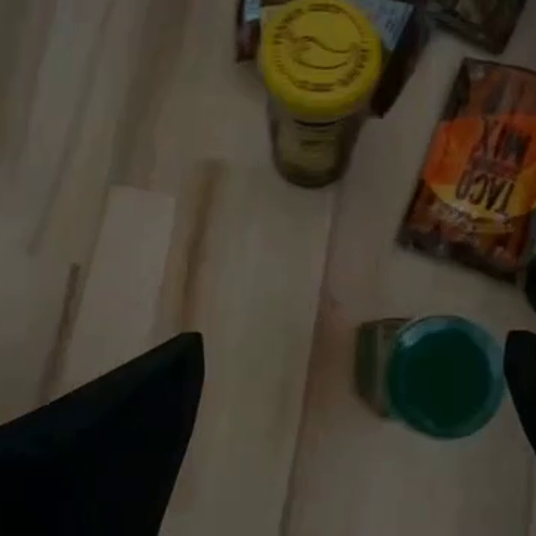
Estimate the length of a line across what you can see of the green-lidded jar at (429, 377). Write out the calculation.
Actual size ≈ 4.5 cm
Edge pixels: (429, 316), (429, 436)
Apparent size = 436 - 316 = 120 px
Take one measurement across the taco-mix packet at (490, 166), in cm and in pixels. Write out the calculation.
Actual size ≈ 12.4 cm
Edge pixels: (458, 262), (524, 69)
Apparent size = √((524 - 458)² + (262 - 69)²) = 204 px
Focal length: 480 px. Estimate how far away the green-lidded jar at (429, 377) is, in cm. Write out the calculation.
Distance from the camera = focal length × actual size / apparent size = 480 × 4.5 / 120 = 18.0 cm
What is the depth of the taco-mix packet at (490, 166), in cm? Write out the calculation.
Distance from the camera = focal length × actual size / apparent size = 480 × 12.4 / 204 = 29.2 cm
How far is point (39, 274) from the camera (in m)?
0.280
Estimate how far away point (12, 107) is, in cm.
29.3
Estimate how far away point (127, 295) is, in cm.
28.0
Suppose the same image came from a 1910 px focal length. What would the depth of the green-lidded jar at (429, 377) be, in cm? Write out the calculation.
Distance from the camera = focal length × actual size / apparent size = 1910 × 4.5 / 120 = 71.6 cm
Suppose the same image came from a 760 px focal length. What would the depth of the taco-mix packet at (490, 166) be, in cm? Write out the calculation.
Distance from the camera = focal length × actual size / apparent size = 760 × 12.4 / 204 = 46.2 cm
